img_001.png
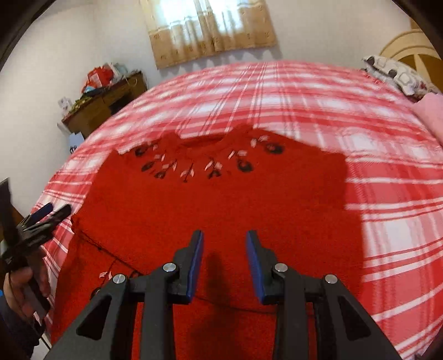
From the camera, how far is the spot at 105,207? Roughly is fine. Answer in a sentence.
In this image, the depth of the spot at 105,207 is roughly 207 mm.
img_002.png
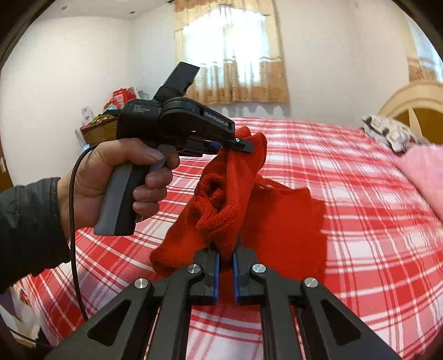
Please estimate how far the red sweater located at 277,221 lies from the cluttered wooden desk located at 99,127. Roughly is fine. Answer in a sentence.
The vector from the red sweater located at 277,221 to the cluttered wooden desk located at 99,127 has a length of 2050 mm.
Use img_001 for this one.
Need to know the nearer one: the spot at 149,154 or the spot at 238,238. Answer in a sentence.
Comparing how far the spot at 149,154 and the spot at 238,238 are from the camera, the nearer is the spot at 238,238.
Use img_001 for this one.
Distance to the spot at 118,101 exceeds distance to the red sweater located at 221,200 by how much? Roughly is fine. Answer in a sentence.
The extra depth of the spot at 118,101 over the red sweater located at 221,200 is 1500 mm.
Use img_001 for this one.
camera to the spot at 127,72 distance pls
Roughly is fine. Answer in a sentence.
Seen from the camera, the spot at 127,72 lies at a depth of 1765 mm.
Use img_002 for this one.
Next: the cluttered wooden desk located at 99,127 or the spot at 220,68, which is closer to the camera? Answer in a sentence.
Of the cluttered wooden desk located at 99,127 and the spot at 220,68, the camera is closer to the cluttered wooden desk located at 99,127.
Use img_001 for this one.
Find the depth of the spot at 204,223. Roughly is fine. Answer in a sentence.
The image puts the spot at 204,223 at a depth of 162 mm.
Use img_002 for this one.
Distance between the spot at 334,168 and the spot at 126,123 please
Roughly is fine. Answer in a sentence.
The segment joining the spot at 334,168 and the spot at 126,123 has a length of 475 mm.
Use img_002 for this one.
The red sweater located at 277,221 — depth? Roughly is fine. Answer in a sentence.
From where the picture was taken, the red sweater located at 277,221 is about 231 mm away.
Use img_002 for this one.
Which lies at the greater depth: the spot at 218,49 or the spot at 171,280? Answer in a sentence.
Out of the spot at 218,49 and the spot at 171,280, the one further from the camera is the spot at 218,49.
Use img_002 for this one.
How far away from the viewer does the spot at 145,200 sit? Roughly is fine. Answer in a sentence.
The estimated depth of the spot at 145,200 from the camera is 149 mm.
